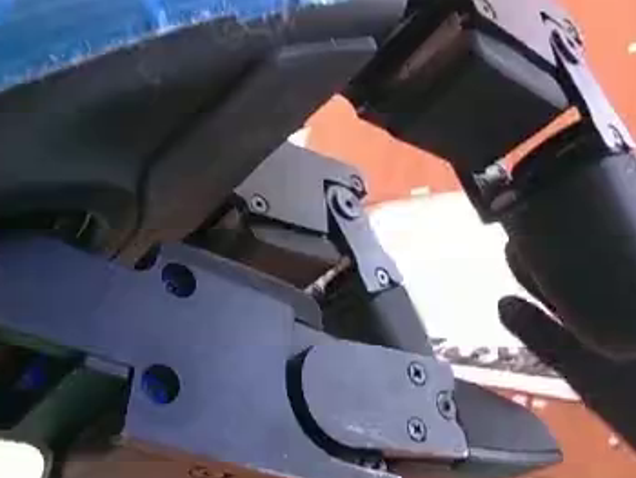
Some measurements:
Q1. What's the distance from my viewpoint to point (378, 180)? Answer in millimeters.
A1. The depth is 3232 mm.

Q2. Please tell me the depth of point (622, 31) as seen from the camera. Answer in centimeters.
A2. The camera is 225.0 cm from point (622, 31).

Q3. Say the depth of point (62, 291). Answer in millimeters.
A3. About 75 mm.

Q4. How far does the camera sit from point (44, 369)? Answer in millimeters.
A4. Depth: 78 mm.

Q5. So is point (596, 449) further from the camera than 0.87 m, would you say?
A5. Yep

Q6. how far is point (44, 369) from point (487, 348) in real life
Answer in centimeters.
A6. approx 283.0 cm

